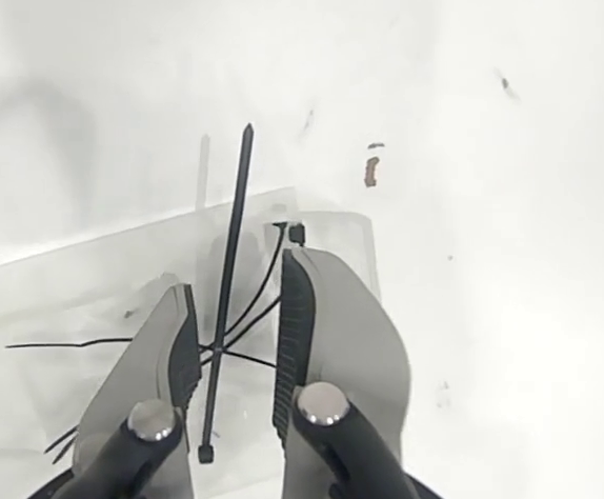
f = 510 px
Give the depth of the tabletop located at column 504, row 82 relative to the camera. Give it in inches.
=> 5.7 inches.
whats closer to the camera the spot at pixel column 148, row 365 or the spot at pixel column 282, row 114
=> The spot at pixel column 148, row 365.
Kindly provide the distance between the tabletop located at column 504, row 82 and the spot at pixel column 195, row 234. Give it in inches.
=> 3.6 inches.
